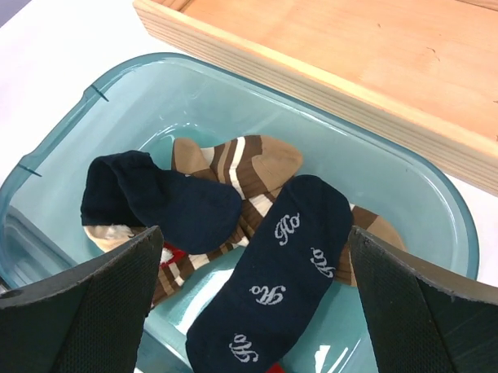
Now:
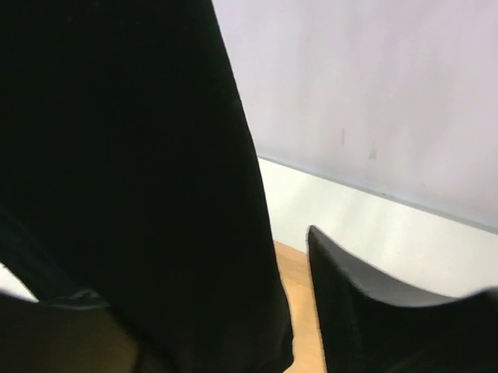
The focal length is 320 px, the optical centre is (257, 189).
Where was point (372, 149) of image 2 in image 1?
out of view
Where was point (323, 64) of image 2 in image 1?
out of view
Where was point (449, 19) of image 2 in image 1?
out of view
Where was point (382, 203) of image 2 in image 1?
out of view
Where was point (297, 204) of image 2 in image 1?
out of view
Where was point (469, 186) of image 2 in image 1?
out of view
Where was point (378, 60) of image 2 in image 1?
out of view
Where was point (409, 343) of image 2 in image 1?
on the gripper
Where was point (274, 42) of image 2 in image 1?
out of view
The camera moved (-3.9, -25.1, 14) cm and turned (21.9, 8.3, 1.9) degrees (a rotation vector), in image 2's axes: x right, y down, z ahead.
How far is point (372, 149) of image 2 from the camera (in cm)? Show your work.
Same point in image 1: out of view, so can't triangulate
Depth by eye ~ 48.5 cm
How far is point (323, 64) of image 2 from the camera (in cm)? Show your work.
Same point in image 1: out of view, so can't triangulate
Depth by eye ~ 43.5 cm
